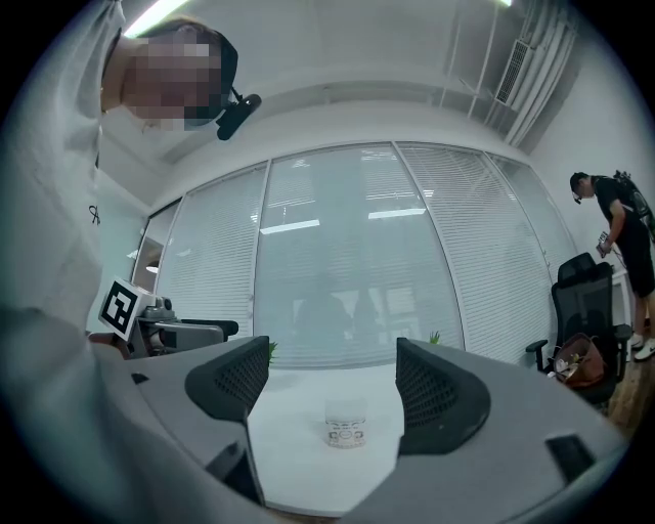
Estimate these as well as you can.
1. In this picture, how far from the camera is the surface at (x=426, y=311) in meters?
0.656
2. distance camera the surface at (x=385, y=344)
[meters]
0.636
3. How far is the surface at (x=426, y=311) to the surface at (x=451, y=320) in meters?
0.150
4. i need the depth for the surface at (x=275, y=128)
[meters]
1.366
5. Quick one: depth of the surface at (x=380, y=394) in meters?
0.358
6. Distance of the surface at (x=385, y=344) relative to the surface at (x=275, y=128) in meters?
2.196
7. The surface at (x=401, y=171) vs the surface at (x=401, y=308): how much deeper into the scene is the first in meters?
0.277
